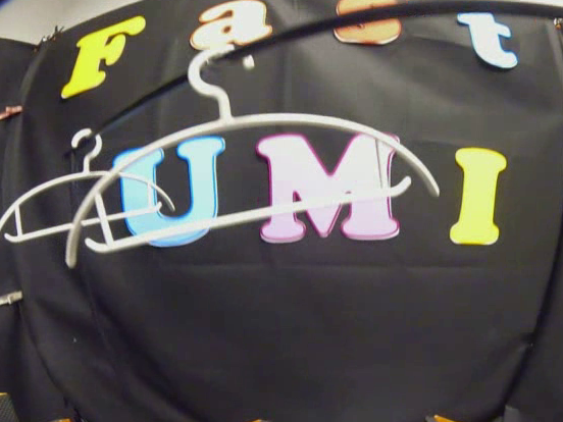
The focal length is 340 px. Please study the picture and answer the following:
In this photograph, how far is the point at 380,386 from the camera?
2.672 feet

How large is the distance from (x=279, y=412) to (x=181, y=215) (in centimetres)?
74.5

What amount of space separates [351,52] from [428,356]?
1025 mm

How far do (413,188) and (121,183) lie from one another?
2.536 feet

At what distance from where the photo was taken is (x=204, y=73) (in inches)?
32.07

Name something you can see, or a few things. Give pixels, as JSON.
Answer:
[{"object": "dark rail", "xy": [505, 10]}]

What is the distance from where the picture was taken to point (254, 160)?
0.801 m

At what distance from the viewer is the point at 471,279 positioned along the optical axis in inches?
30.00

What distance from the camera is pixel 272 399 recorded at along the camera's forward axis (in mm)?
848

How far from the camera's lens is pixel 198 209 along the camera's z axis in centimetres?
81.3

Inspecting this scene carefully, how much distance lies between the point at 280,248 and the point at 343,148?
1.037 ft

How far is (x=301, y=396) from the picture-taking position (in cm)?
83.9

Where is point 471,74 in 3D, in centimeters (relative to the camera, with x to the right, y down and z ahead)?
(52.3, -50.4, 78.4)

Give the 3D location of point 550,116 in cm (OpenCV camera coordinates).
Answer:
(82.1, -41.8, 75.6)

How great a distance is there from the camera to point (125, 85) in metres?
0.823
